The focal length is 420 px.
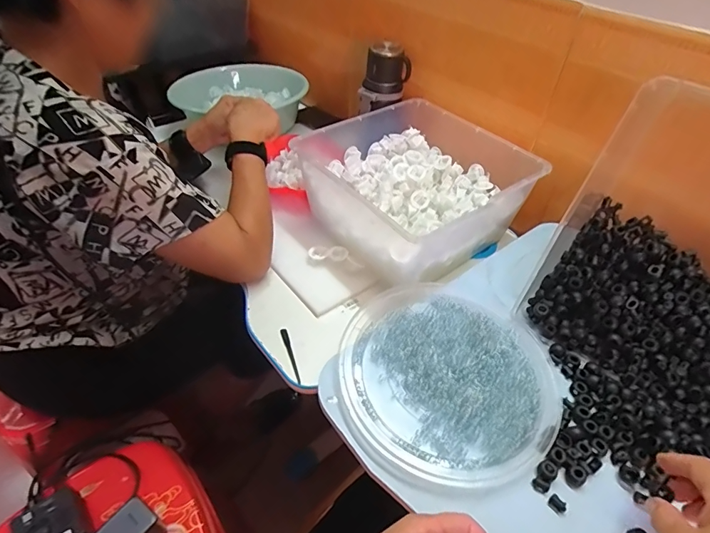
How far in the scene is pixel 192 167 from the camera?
78.0 centimetres

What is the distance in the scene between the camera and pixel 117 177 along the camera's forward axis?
47.6cm

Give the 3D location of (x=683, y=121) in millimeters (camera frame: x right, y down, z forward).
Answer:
(386, -171, 493)

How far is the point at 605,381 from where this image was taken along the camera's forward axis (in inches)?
18.47

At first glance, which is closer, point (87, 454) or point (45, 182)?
point (45, 182)

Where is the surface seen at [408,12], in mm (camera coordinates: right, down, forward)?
(103, -492, 810)

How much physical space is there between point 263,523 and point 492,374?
0.825m

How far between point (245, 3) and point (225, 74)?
0.211 metres

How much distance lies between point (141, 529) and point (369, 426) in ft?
1.254

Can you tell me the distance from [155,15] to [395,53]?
0.395 meters

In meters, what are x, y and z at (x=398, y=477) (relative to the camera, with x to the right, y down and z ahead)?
(0.042, 0.200, 0.397)

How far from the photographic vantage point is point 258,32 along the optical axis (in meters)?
1.114

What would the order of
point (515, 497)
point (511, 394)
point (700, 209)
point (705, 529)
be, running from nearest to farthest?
point (705, 529), point (515, 497), point (511, 394), point (700, 209)

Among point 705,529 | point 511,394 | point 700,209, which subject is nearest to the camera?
point 705,529

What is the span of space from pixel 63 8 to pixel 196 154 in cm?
33.3

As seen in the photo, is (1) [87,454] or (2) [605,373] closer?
(2) [605,373]

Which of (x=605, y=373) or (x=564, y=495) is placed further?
(x=605, y=373)

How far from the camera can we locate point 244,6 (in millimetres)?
1056

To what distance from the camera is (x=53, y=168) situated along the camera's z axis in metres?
0.463

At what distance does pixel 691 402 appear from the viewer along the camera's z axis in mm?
447

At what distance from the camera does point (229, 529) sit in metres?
0.995

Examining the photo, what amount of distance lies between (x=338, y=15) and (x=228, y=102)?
1.090 feet

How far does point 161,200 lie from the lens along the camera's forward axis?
510 millimetres
